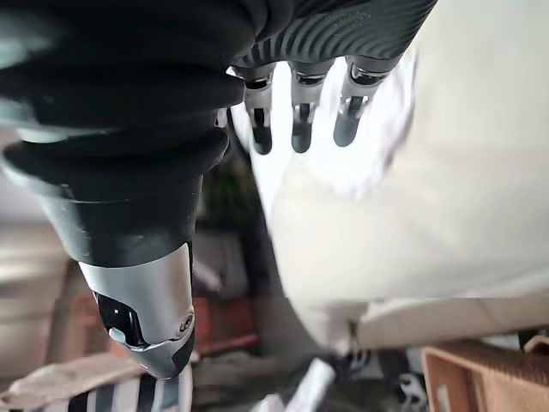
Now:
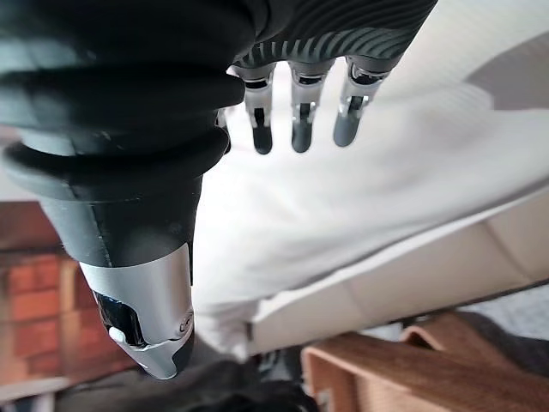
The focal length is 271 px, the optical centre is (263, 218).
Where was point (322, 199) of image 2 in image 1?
[482, 222]
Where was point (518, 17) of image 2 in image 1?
out of view
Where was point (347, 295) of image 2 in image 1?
[476, 303]
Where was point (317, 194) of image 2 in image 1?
[478, 217]
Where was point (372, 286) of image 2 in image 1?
[507, 296]
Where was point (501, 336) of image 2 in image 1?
out of view
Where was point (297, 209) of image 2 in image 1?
[453, 228]
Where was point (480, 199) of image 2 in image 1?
out of view
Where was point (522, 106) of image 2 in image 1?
out of view
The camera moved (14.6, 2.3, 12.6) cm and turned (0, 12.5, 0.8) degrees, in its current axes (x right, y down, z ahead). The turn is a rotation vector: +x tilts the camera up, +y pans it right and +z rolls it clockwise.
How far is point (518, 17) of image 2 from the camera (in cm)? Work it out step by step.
In image 1: out of view, so can't triangulate
Depth by eye ~ 16.5 cm
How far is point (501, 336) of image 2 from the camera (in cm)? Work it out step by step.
In image 1: out of view, so can't triangulate
Depth by eye ~ 52.3 cm
